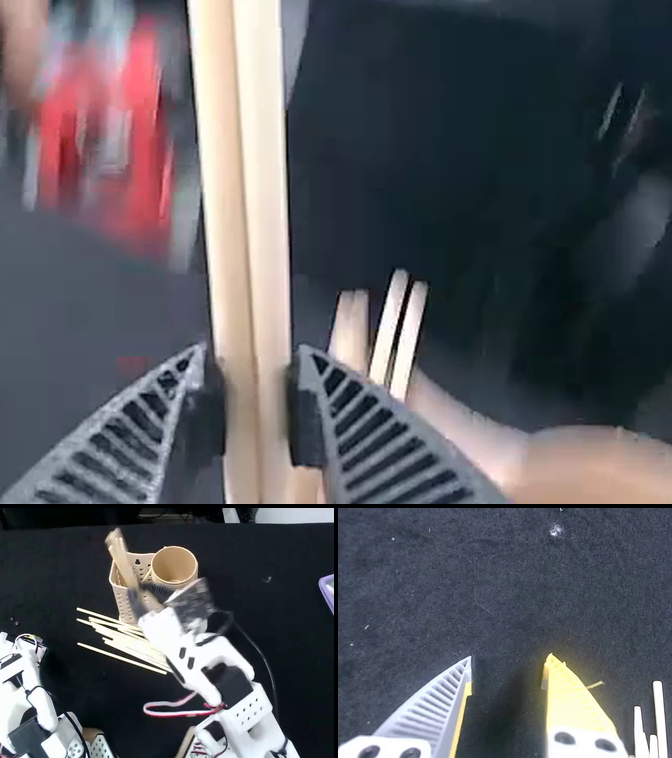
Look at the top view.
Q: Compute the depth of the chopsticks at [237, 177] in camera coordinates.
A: Approximately 11.8 centimeters.
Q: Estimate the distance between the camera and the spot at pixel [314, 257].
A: Approximately 87.6 centimeters.
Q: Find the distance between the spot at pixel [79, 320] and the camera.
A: Approximately 53.7 centimeters.
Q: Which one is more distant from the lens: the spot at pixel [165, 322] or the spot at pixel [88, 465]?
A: The spot at pixel [165, 322].
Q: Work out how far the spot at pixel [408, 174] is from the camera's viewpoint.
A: Approximately 77.9 centimeters.
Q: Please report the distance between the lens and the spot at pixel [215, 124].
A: Approximately 11.5 centimeters.
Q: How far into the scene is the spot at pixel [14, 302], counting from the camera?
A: Approximately 54.3 centimeters.
